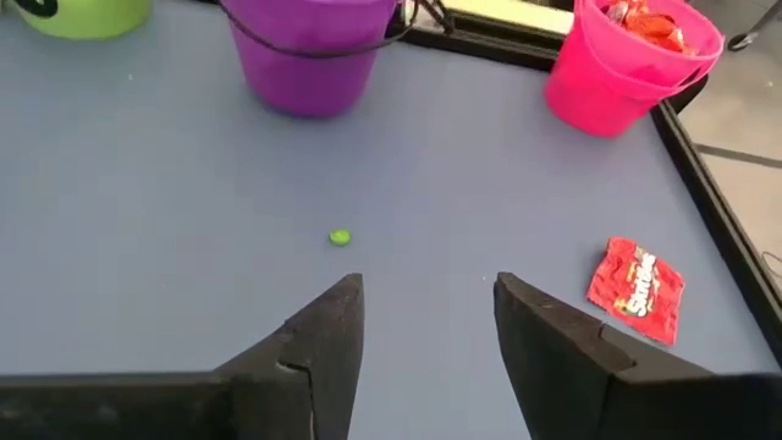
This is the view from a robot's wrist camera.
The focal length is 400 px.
<question>A vertical line starts at the photo's centre and slides sideways. To reach a side edge without ever crossing the lime green basket at <75, 26>, which way should it slide, left or right?
[1] right
[2] left</question>
<answer>[1]</answer>
<question>Suppose the picture is rotated 270 degrees counterclockwise. Is the red candy at <637, 287> then in the bottom or top half?
[1] top
[2] bottom</question>
<answer>[2]</answer>
